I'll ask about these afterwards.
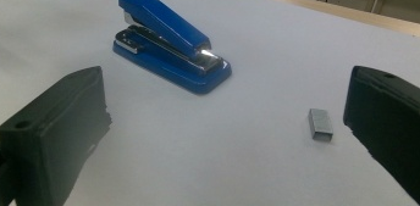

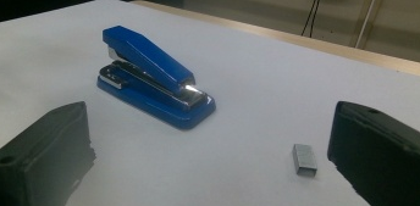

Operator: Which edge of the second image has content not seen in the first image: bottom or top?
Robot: top
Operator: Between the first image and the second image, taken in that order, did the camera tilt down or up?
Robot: up
